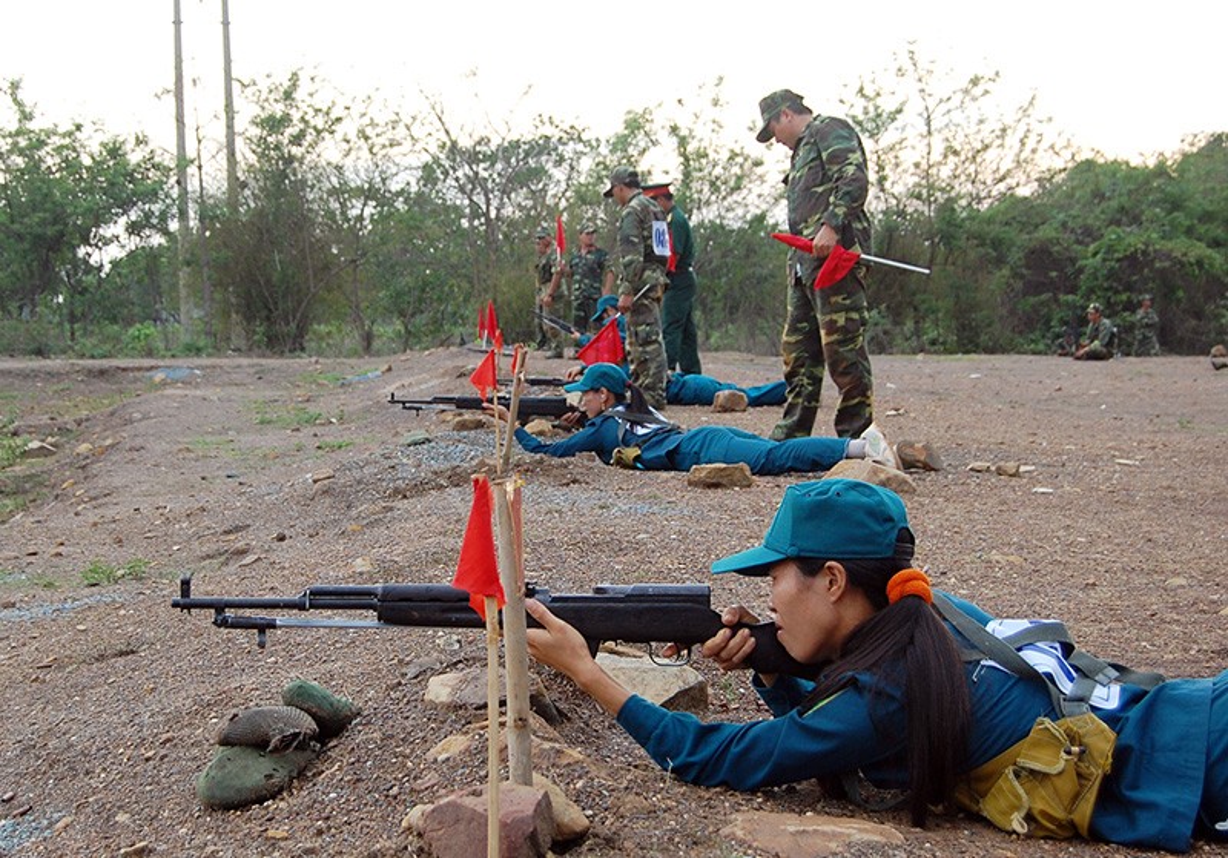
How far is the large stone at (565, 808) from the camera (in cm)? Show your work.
Opposite edges: (534, 772), (561, 843)
Real size ≈ 15.3 cm
Apparent size = √((561 - 534)² + (843 - 772)²) = 76 px
Focal length ≈ 1140 px
Depth = focal length · real size / apparent size = 1140 · 15.3 / 76 = 229.5 cm
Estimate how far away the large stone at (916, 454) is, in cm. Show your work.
Opposite edges: (896, 454), (940, 457)
Real size ≈ 27.3 cm
Apparent size = √((940 - 896)² + (457 - 454)²) = 44 px
Depth = focal length · real size / apparent size = 1140 · 27.3 / 44 = 707.3 cm
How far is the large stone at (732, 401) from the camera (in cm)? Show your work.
Opposite edges: (712, 403), (747, 403)
Real size ≈ 32.1 cm
Apparent size = 747 - 712 = 35 px
Depth = focal length · real size / apparent size = 1140 · 32.1 / 35 = 1045.5 cm
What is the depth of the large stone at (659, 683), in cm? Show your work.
Opposite edges: (595, 661), (708, 685)
Real size ≈ 32.3 cm
Apparent size = √((708 - 595)² + (685 - 661)²) = 116 px
Depth = focal length · real size / apparent size = 1140 · 32.3 / 116 = 317.4 cm
